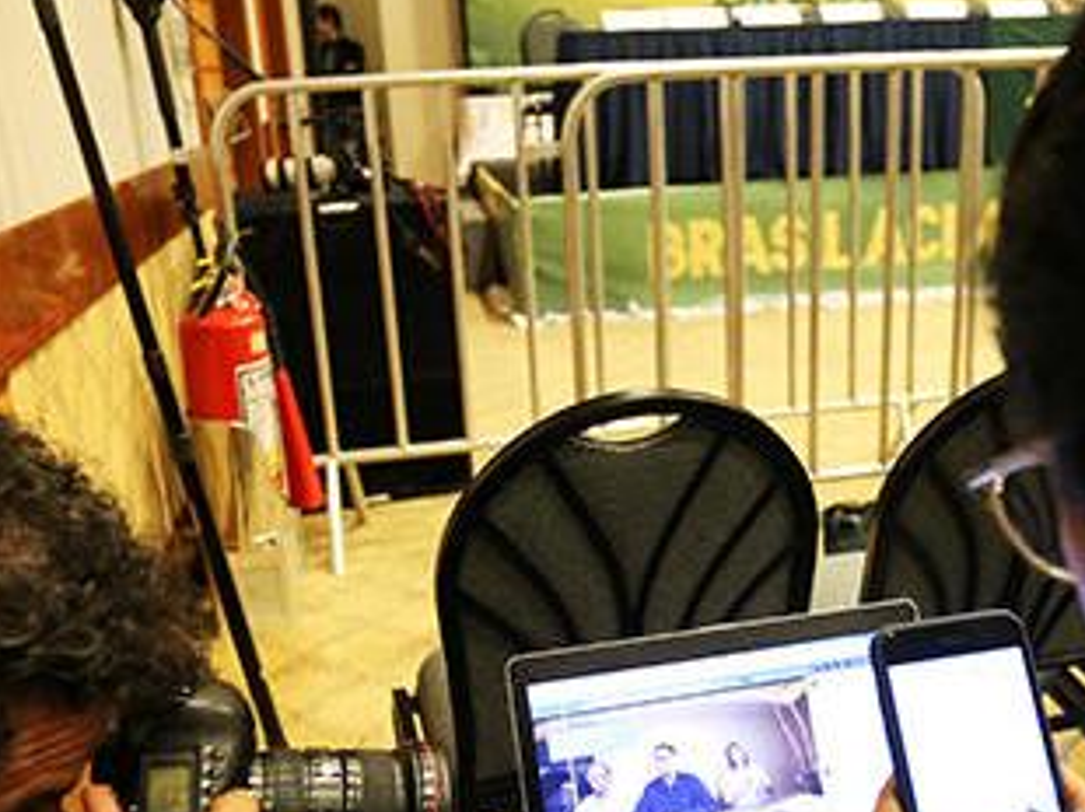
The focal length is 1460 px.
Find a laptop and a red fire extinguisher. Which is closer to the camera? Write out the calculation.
Laptop: pixel (691, 782), depth ≈ 118.1 cm
Red fire extinguisher: pixel (246, 386), depth ≈ 249.1 cm
Depths: 118.1 < 249.1
Answer: laptop
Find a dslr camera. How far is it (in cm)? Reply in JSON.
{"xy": [285, 785], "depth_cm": 97.6}
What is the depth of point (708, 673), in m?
1.19
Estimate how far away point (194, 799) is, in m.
0.93
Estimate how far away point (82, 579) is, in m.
0.83
